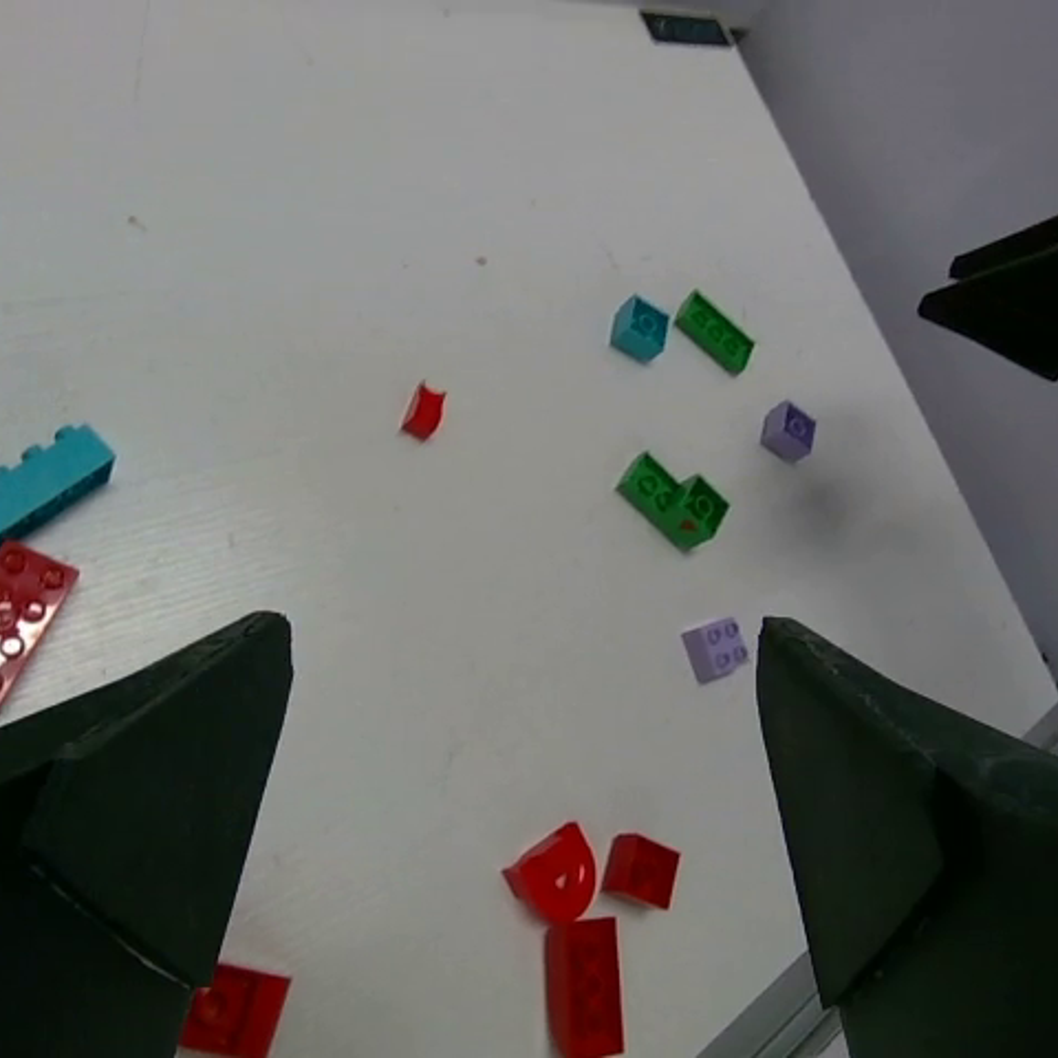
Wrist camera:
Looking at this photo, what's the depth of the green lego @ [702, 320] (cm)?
About 64.1 cm from the camera.
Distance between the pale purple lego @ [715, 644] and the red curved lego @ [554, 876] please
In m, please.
About 0.177 m apart.
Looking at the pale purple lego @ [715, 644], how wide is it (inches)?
1.3 in or so.
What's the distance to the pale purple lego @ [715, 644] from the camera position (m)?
Depth: 0.541 m.
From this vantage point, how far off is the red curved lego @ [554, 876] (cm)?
The depth is 44.2 cm.
